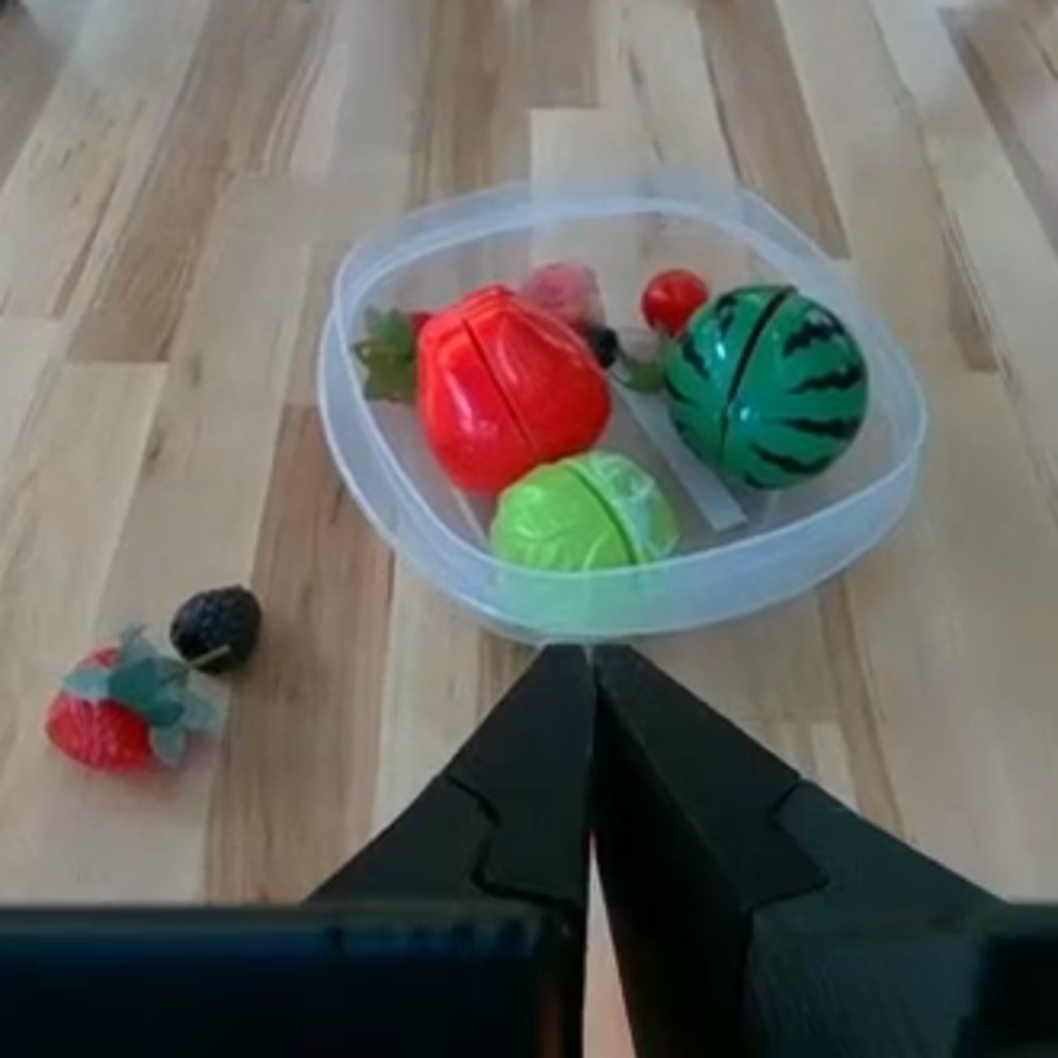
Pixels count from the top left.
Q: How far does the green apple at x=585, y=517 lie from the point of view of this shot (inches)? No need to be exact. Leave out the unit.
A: 11
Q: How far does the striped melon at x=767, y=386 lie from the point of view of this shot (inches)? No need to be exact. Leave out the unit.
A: 12
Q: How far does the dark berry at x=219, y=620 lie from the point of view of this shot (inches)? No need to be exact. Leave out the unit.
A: 11
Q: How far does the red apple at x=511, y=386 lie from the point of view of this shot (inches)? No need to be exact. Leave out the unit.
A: 12
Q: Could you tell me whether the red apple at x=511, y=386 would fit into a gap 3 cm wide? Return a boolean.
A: False
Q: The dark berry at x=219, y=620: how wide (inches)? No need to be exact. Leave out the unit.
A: 1
